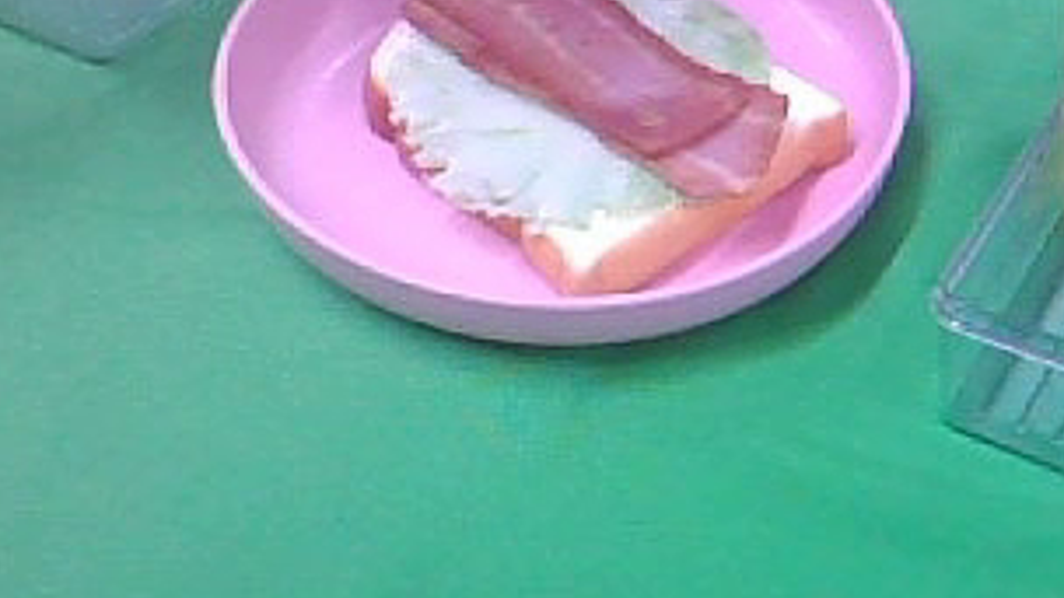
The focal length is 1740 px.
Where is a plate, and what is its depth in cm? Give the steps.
Location: (334, 187)
Endpoints: (215, 106), (908, 106)
Size in pixels = 908 - 215 = 693 px
True size ≈ 20.1 cm
Depth = focal length * true size / size in pixels = 1740 * 20.1 / 693 = 50.5 cm
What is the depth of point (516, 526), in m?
0.44
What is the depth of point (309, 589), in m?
0.43
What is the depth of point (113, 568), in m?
0.43
